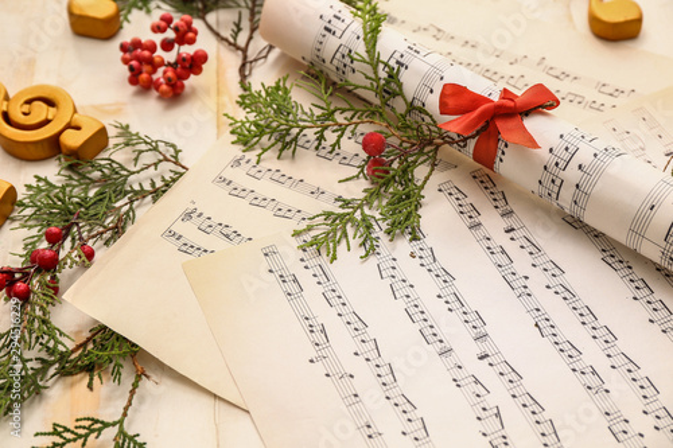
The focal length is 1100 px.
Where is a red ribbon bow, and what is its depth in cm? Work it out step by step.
Location: (494, 116)
Endpoints: (439, 125), (557, 105)
Span in pixels = √((557 - 439)² + (125 - 105)²) = 120 px
Actual span ≈ 6.8 cm
Depth = focal length × actual span / span in pixels = 1100 × 6.8 / 120 = 62.3 cm
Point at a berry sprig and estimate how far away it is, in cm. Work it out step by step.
Location: (155, 62)
Endpoints: (129, 84), (198, 31)
Span in pixels = √((198 - 129)² + (84 - 31)²) = 87 px
Actual span ≈ 5.5 cm
Depth = focal length × actual span / span in pixels = 1100 × 5.5 / 87 = 69.5 cm
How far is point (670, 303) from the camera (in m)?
0.597
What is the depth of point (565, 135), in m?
0.610
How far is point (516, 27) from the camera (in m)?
0.726
